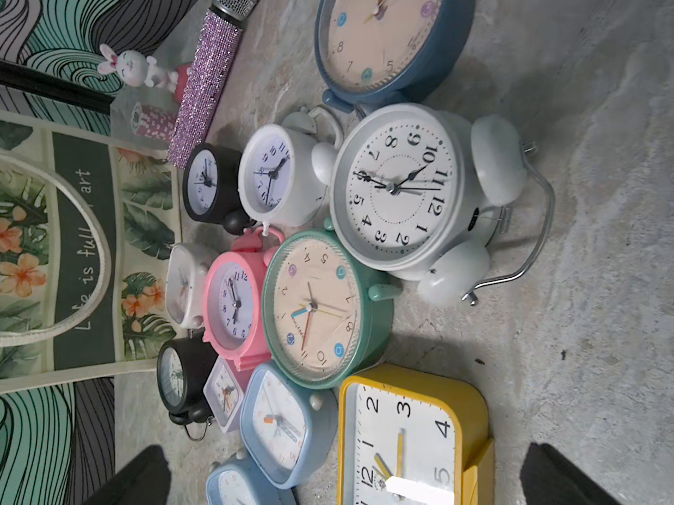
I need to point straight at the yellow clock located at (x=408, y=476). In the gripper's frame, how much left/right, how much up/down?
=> right by 4.7 centimetres / down by 15.7 centimetres
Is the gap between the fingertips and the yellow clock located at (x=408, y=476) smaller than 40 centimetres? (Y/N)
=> Y
